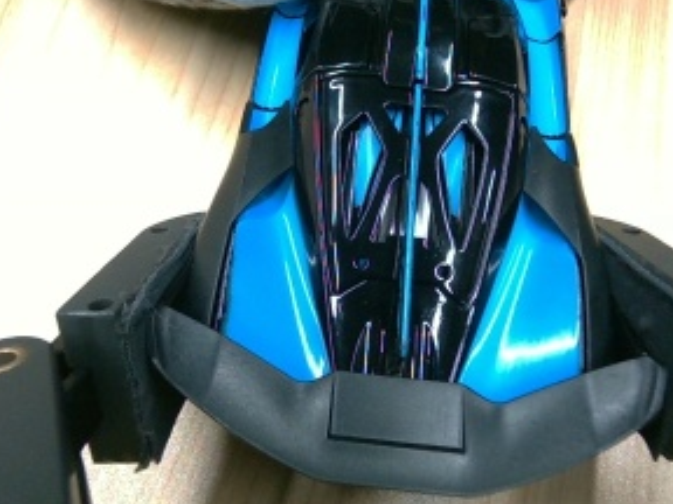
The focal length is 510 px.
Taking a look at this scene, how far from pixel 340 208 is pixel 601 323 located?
43 millimetres

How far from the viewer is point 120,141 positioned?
12.6 centimetres

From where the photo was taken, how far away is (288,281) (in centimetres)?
7.6

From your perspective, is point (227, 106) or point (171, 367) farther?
point (227, 106)

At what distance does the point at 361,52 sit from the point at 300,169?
0.074 feet

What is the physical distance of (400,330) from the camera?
71 millimetres

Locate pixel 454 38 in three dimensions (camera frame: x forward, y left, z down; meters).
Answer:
(0.086, -0.020, -0.036)

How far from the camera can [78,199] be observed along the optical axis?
0.388 feet

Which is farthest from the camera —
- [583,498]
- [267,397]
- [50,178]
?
[50,178]

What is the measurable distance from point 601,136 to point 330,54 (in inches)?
3.02

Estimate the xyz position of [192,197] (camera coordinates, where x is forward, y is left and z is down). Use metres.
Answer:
(0.118, 0.033, -0.013)

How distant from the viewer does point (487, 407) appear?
0.199ft

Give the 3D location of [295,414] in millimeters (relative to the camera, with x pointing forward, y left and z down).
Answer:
(62, 5, 20)

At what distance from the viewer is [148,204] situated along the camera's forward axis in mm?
117

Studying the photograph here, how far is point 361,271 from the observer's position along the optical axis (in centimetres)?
7.5

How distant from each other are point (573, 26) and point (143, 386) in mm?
143

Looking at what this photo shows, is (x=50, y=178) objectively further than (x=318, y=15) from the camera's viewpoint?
Yes

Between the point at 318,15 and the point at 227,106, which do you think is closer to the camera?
the point at 318,15

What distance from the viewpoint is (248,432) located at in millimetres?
62

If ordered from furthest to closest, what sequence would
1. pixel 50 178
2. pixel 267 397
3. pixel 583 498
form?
1. pixel 50 178
2. pixel 583 498
3. pixel 267 397

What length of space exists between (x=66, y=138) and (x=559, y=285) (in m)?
0.116

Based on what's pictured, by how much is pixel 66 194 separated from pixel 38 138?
0.064 ft

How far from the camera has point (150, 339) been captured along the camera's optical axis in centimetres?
7.2
